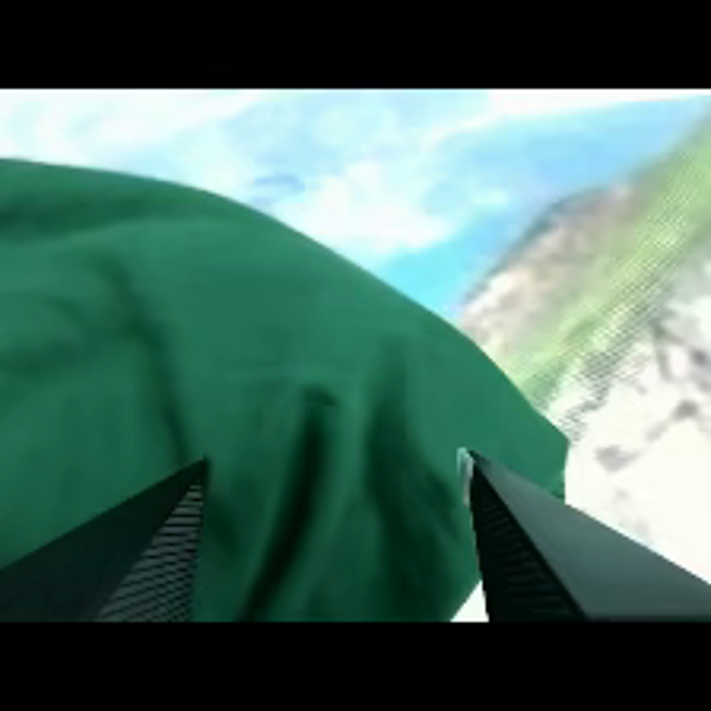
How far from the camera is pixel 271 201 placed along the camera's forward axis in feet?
0.906

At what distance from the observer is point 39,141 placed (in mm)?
306

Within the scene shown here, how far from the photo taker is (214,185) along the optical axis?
0.283 metres

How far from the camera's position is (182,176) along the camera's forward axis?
11.35 inches

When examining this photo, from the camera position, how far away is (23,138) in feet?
1.010

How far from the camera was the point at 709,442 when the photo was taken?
0.216 m

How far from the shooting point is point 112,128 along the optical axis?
0.993 ft

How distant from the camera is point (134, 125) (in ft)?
0.989

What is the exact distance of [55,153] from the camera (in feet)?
0.988
